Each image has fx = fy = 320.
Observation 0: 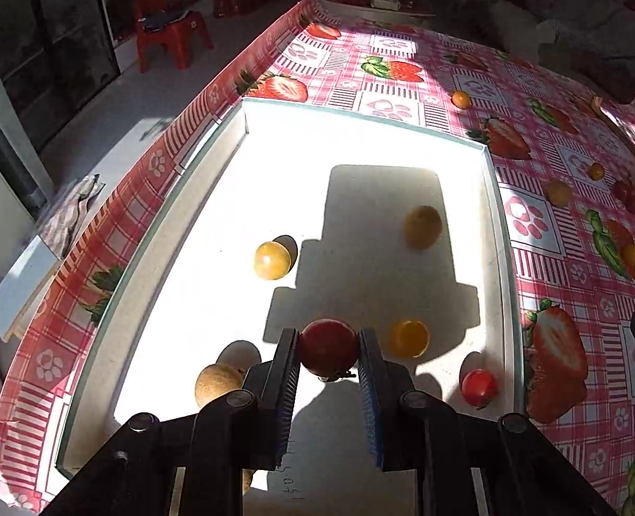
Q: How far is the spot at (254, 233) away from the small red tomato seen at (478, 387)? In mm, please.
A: 161 millimeters
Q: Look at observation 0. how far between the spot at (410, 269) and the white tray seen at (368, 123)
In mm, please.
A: 122 millimeters
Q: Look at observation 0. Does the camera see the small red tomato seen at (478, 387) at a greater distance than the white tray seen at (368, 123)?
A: no
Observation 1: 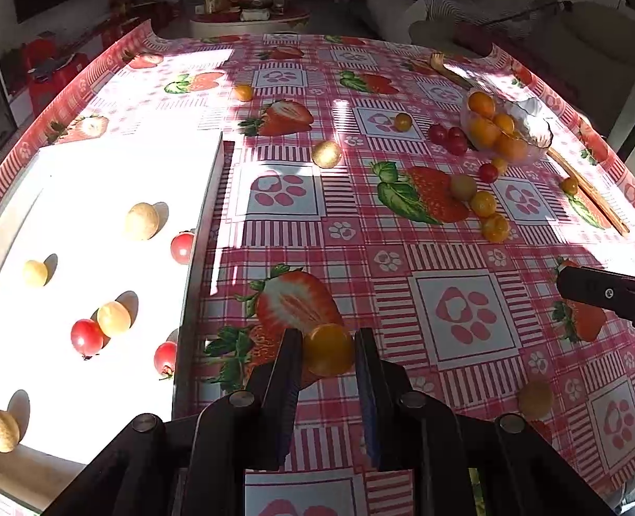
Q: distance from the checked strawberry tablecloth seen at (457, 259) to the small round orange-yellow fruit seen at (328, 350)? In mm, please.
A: 159 millimeters
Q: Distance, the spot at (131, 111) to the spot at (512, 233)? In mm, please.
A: 457 millimeters
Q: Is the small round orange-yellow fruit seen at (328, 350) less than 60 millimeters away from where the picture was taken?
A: no
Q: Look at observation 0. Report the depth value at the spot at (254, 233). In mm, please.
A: 205 millimeters
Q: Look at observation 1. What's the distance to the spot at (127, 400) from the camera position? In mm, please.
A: 145 millimeters
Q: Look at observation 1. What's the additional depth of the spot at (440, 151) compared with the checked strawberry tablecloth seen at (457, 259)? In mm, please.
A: 89 millimeters
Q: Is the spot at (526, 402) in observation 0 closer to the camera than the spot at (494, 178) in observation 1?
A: yes
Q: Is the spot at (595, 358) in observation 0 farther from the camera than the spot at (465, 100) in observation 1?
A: no
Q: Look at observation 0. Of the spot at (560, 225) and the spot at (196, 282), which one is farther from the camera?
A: the spot at (560, 225)
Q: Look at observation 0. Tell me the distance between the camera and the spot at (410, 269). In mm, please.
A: 195 millimeters
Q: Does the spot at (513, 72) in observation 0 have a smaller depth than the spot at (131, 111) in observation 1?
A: no
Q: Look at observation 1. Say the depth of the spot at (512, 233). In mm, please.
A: 254 millimeters
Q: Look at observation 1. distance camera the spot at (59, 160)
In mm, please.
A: 237 millimeters
